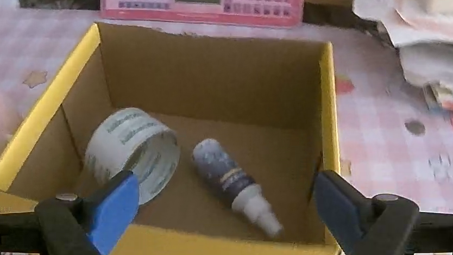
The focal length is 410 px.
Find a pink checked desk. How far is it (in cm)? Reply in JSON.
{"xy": [391, 117], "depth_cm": 46.6}
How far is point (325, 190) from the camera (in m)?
0.119
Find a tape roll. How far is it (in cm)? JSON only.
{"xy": [133, 149], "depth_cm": 31.9}
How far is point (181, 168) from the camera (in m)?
0.404
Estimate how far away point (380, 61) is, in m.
0.554
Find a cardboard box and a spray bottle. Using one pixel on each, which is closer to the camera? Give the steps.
Cardboard box: pixel (209, 111), depth ≈ 45.3 cm
Spray bottle: pixel (233, 185), depth ≈ 35.4 cm
Comparison: 35.4 < 45.3
Closer to the camera: spray bottle
